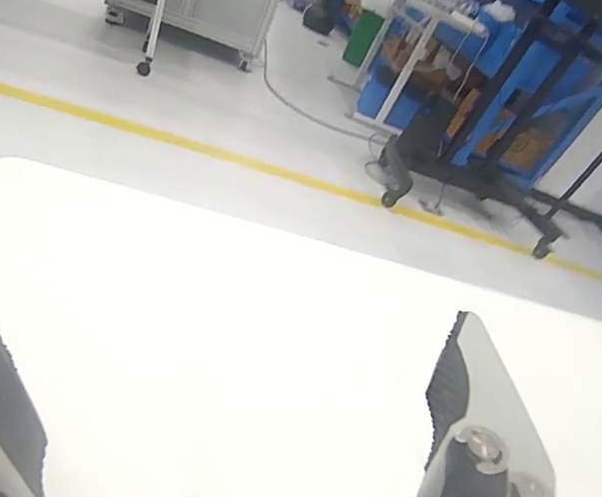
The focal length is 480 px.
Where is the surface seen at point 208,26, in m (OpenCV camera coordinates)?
(-0.543, -1.295, 2.843)

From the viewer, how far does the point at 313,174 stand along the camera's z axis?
2334 mm

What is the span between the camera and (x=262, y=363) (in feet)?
1.189

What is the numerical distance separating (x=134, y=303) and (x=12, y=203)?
138 millimetres

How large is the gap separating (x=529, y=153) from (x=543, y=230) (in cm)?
72.4

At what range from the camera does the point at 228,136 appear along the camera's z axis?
227.1cm

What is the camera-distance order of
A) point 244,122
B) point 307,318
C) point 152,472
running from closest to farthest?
1. point 152,472
2. point 307,318
3. point 244,122

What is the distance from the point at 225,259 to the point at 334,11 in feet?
16.839

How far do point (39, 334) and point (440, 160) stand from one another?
8.561 feet

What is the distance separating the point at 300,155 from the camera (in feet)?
8.046

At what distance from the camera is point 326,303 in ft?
1.489

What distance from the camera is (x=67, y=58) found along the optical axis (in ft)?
7.287

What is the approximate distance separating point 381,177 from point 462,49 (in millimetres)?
1012

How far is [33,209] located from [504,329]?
50.5 cm

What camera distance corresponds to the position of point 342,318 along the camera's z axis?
1.465 feet

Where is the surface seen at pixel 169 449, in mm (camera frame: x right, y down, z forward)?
(-80, 123, 274)

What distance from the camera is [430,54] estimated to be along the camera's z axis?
3.208m

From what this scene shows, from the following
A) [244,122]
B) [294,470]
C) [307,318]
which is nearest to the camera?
[294,470]

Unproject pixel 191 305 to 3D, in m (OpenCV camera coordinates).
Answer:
(-0.088, 0.046, 0.375)

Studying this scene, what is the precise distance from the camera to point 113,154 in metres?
1.759

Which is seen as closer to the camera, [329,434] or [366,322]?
[329,434]

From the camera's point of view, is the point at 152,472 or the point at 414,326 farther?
the point at 414,326

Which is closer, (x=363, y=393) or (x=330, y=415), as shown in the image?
(x=330, y=415)
